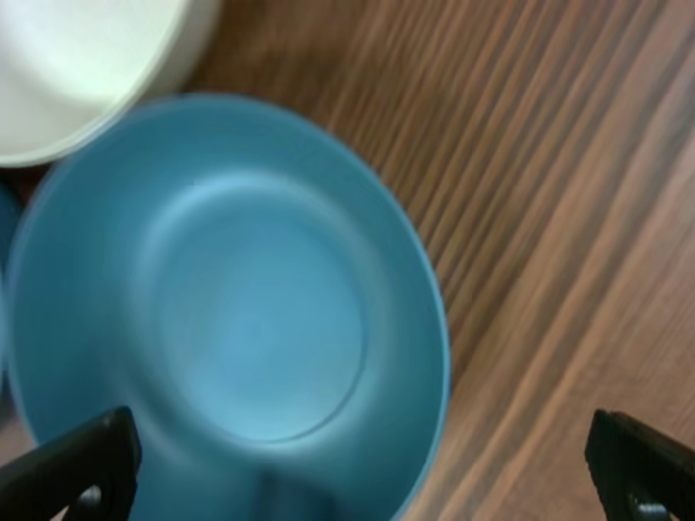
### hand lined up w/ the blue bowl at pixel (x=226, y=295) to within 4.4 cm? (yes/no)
no

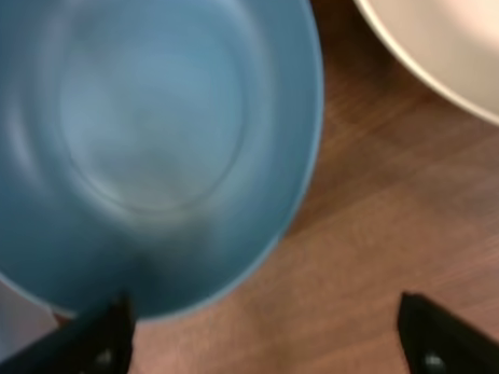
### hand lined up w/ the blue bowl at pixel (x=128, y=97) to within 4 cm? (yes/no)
no

